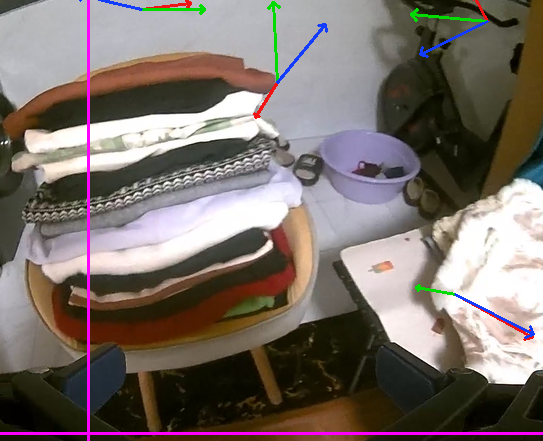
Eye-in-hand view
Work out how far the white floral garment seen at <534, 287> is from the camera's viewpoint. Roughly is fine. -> 59 cm
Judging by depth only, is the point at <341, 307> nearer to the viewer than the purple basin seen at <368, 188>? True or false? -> True
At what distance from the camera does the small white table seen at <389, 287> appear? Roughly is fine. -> 67 cm
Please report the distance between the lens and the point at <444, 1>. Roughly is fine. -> 138 cm
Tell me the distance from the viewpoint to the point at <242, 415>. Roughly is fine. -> 97 cm
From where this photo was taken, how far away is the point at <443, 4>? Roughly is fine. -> 138 cm
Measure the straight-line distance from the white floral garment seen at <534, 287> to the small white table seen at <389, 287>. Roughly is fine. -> 28 cm
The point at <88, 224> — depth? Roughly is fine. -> 58 cm
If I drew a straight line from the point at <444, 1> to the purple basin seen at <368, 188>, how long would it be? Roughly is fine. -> 94 cm
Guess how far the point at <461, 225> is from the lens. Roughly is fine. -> 67 cm
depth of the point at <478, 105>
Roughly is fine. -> 183 cm
